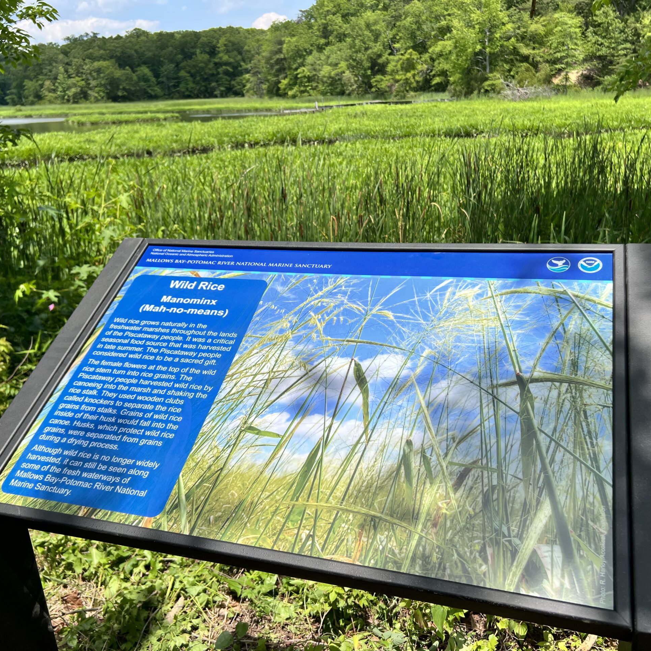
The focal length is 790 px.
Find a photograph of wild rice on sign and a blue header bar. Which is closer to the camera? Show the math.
Photograph of wild rice on sign: at (409, 430), depth ≈ 122.9 cm
Blue header bar: at (388, 263), depth ≈ 146.8 cm
Compare the depths: 122.9 < 146.8
Closer to the camera: photograph of wild rice on sign
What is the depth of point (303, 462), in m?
1.236
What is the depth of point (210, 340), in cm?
142.2
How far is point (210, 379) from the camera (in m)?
1.357
